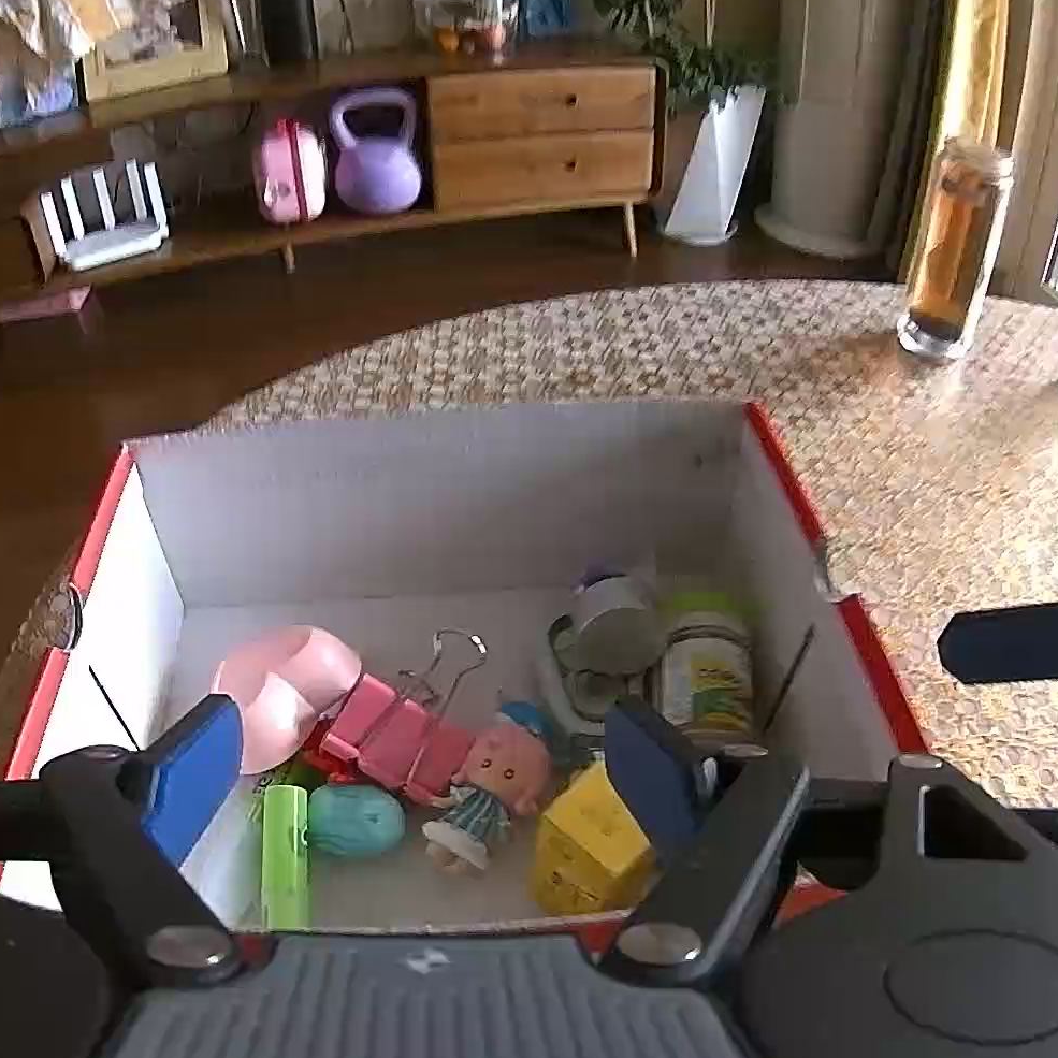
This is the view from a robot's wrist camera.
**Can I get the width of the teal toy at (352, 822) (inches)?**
Around 1.5 inches

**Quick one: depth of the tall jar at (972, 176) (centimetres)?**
Around 44.5 centimetres

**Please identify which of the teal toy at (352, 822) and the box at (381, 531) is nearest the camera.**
The teal toy

